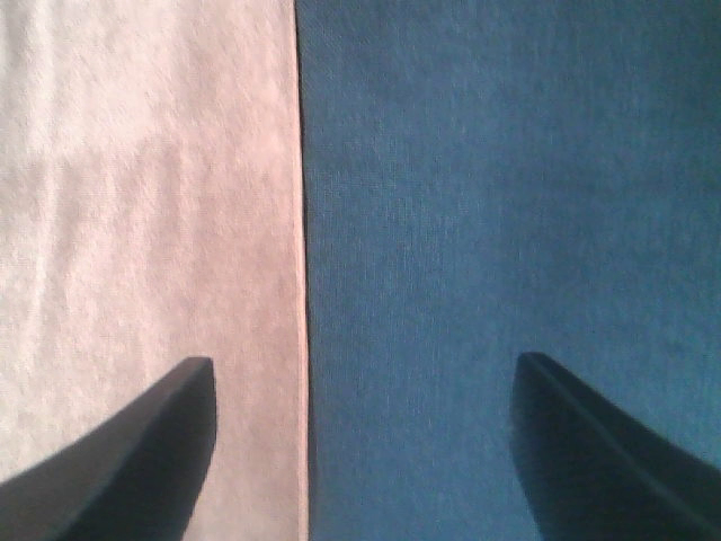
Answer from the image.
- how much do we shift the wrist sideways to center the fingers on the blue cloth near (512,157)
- right 7.1 cm
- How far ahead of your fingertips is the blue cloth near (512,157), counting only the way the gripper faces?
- 15.1 cm
